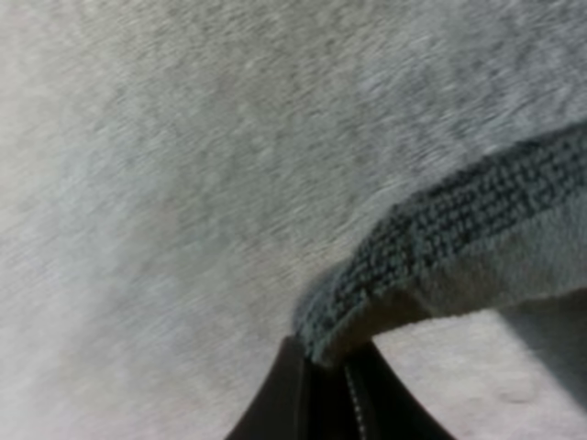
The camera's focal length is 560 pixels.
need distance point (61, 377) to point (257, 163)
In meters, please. roughly 0.149 meters
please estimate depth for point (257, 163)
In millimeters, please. roughly 207 millimeters
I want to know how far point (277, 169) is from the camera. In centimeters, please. roughly 20.5 centimeters
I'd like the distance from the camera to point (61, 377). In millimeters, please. roughly 268 millimeters
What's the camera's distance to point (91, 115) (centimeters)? roughly 22.5 centimeters
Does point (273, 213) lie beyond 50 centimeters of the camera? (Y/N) N
